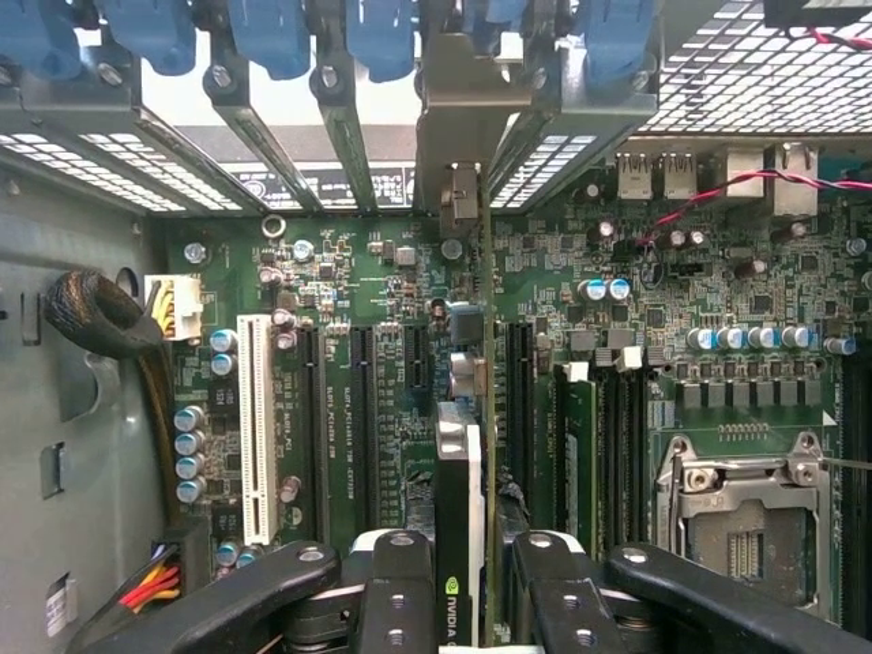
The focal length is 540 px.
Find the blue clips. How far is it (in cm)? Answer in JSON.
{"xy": [266, 33], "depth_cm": 8.9}
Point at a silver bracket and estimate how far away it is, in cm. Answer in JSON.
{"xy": [463, 130], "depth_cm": 11.6}
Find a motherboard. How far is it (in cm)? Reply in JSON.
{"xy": [763, 271], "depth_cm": 21.8}
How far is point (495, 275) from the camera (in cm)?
21.5
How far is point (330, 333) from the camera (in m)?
0.212
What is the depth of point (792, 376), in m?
0.222
